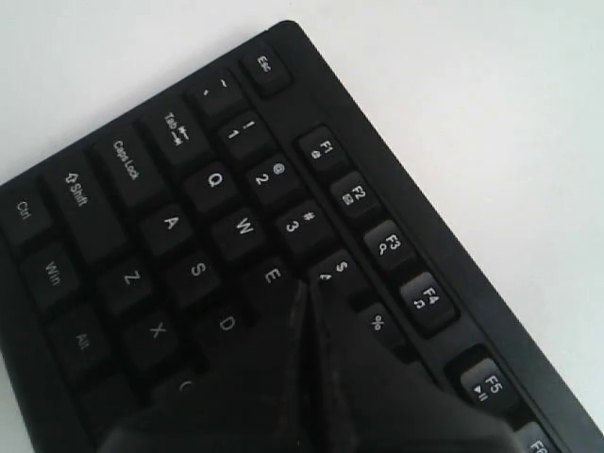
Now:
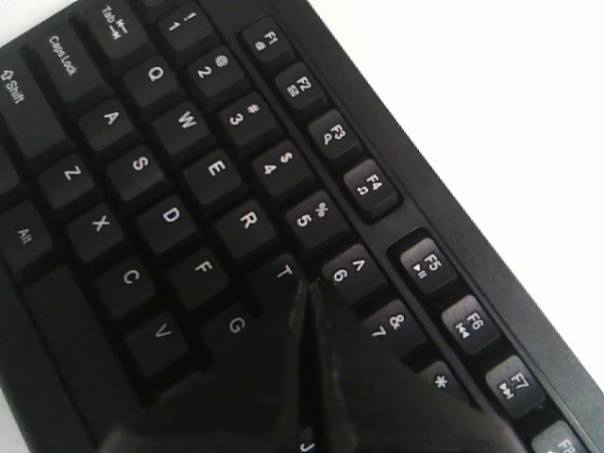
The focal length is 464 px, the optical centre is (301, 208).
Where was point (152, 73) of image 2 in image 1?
[212, 179]
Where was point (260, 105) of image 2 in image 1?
[316, 213]
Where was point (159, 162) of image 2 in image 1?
[216, 267]
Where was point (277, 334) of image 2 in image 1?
on the gripper
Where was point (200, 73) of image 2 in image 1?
[258, 180]
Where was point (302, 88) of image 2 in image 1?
[357, 197]
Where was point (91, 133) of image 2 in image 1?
[151, 237]
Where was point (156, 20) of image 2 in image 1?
[216, 127]
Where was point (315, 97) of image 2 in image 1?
[370, 207]
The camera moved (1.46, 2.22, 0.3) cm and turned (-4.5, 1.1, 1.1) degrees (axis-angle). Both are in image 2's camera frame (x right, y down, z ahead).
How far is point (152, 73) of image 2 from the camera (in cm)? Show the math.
Same point in image 1: (212, 179)
Lens distortion: small
Without the rotation = (212, 179) rotated by (4.5, -1.1, -1.1) degrees = (201, 144)
Shift in y = 144 - 73 = 71 px
Pixels from centre = 144 - 208 = -64 px
Depth = (focal length * move down - pixels from centre * move ahead) / shift = (464 * 2.22 - (-64) * 0.3) / 71 = (1030.08 - (-19.2)) / 71 = 1049.28 / 71 = 14.8 cm
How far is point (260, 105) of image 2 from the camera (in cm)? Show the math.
Same point in image 1: (316, 213)
Lens distortion: small
Without the rotation = (316, 213) rotated by (4.5, -1.1, -1.1) degrees = (307, 176)
Shift in y = 176 - 105 = 71 px
Pixels from centre = 176 - 208 = -32 px
Depth = (focal length * move down - pixels from centre * move ahead) / shift = (464 * 2.22 - (-32) * 0.3) / 71 = (1030.08 - (-9.6)) / 71 = 1039.68 / 71 = 14.6 cm
